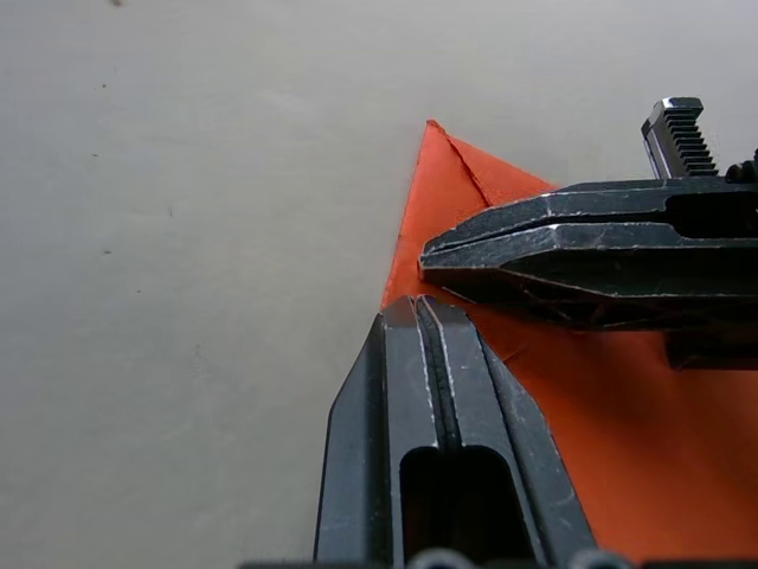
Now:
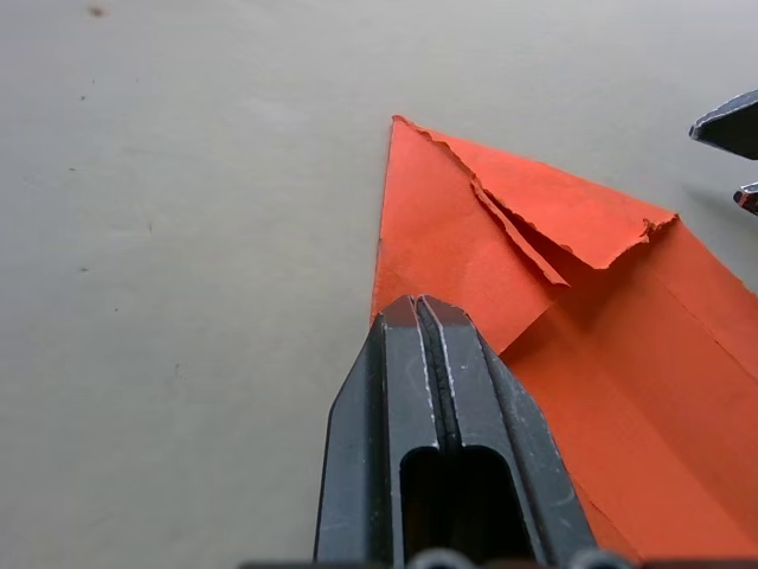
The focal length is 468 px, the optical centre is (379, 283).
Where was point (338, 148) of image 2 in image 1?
[353, 141]
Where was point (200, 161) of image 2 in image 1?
[216, 150]
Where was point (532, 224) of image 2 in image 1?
moved
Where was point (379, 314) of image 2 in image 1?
on the gripper
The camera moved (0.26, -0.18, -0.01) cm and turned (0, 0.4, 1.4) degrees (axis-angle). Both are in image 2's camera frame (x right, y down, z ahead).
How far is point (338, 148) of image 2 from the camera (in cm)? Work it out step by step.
Match in image 1: (353, 141)
Lens distortion: small
With the camera's turn undone = (353, 141) rotated by (0, -0.4, -1.4) degrees = (346, 142)
Disparity in x = 346 − 338 = 8 px, too small to triangulate
Estimated depth ≈ 13.8 cm
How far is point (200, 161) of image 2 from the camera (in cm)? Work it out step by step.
Match in image 1: (216, 150)
Lens distortion: small
With the camera's turn undone = (216, 150) rotated by (0, -0.4, -1.4) degrees = (209, 154)
Disparity in x = 209 − 200 = 9 px, too small to triangulate
Estimated depth ≈ 12.2 cm
